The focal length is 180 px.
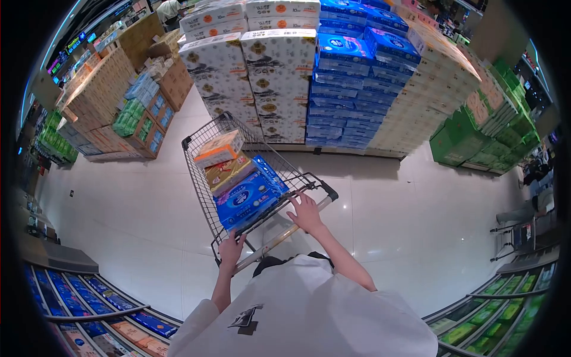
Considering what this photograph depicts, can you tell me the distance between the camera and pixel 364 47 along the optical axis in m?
0.71

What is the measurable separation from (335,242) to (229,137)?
31.55 inches

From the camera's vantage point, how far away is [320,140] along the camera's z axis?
1472mm

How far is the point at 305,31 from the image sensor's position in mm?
629

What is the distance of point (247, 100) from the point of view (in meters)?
1.09

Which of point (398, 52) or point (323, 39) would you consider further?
point (323, 39)

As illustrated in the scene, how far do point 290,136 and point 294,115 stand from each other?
275 millimetres

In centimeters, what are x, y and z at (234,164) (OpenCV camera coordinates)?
(-28.6, -9.0, 92.2)

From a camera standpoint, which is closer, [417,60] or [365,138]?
[417,60]

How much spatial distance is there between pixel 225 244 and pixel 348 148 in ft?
4.17

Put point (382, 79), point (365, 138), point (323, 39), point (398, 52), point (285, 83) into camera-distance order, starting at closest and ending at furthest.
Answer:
point (398, 52) → point (323, 39) → point (382, 79) → point (285, 83) → point (365, 138)

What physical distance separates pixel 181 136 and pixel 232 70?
144.2 centimetres

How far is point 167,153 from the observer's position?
1.81 metres

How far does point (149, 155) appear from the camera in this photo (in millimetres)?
1682

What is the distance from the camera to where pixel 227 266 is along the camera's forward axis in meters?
0.53

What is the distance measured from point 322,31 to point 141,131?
1.93 m

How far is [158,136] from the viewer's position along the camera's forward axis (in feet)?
5.74

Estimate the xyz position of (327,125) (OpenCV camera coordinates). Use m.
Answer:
(0.272, -0.405, 1.261)

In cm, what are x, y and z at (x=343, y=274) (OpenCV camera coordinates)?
(14.8, 25.6, 44.5)

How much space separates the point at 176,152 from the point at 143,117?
2.030 ft

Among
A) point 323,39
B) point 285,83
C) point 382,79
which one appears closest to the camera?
point 323,39

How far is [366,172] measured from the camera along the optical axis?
1.72m

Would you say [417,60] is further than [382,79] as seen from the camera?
No
